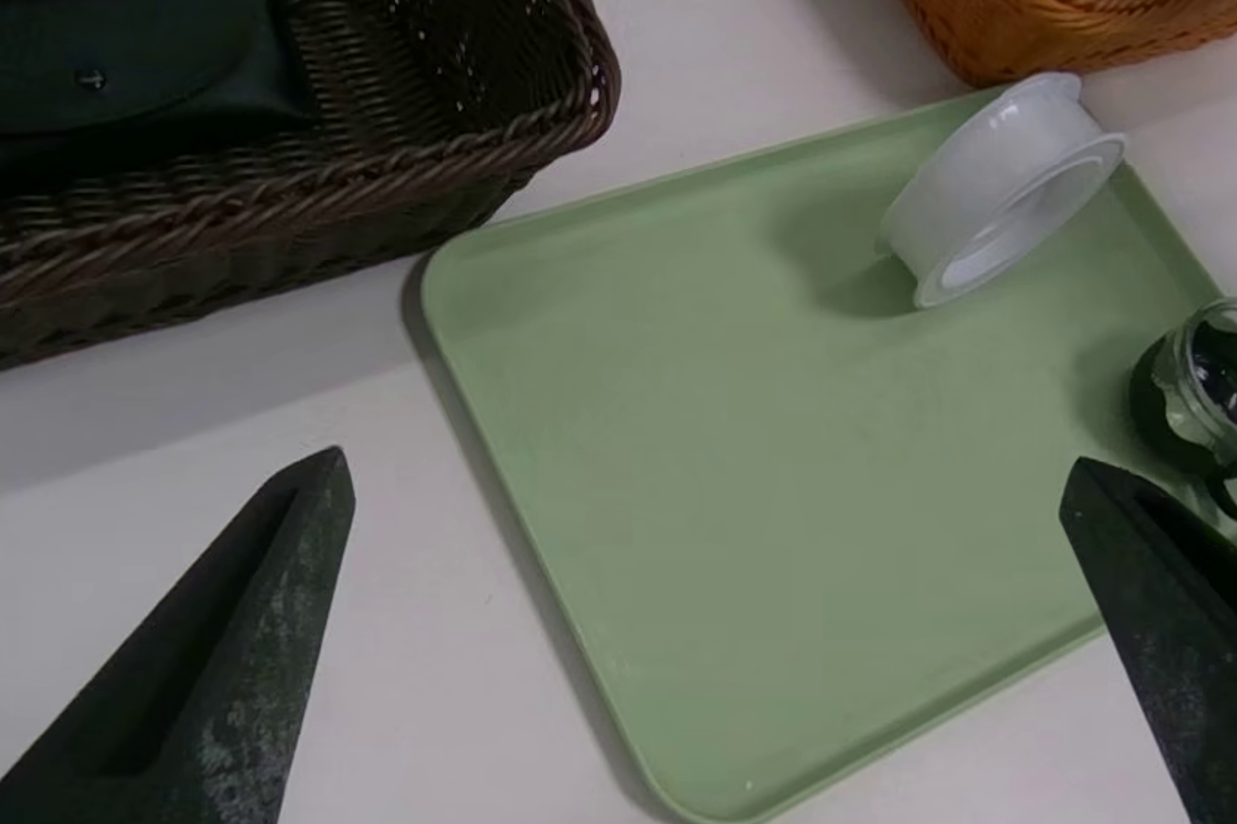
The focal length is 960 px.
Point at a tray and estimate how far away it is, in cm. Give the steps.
Position in the image: (781, 444)
Edge pixels: (751, 156), (1000, 684)
Apparent size = √((1000 − 751)² + (684 − 156)²) = 584 px
True size ≈ 27.0 cm
Distance from the camera = focal length × true size ÷ apparent size = 960 × 27.0 ÷ 584 = 44.4 cm
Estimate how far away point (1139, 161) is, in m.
0.531
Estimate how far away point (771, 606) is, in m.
0.386
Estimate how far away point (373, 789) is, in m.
0.336
